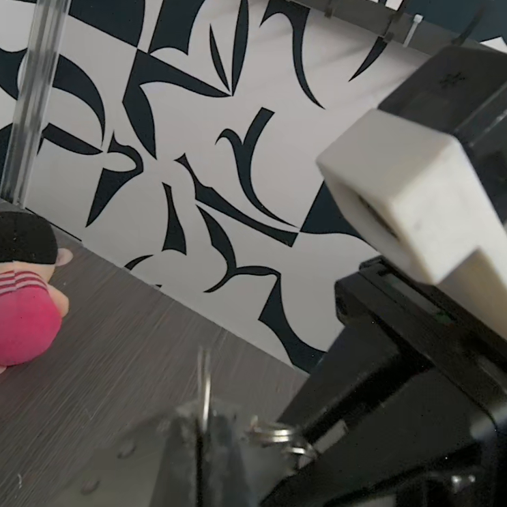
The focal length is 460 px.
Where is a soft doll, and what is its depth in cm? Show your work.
Position in the image: (10, 255)
Edge pixels: (5, 368), (9, 211)
Size in the image = sqrt((9 - 5)^2 + (368 - 211)^2) = 157 px
Actual size ≈ 16.9 cm
Depth = focal length * actual size / size in the image = 460 * 16.9 / 157 = 49.5 cm
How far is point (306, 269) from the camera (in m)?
0.689
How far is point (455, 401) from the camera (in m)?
0.123
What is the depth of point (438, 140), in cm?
9.5
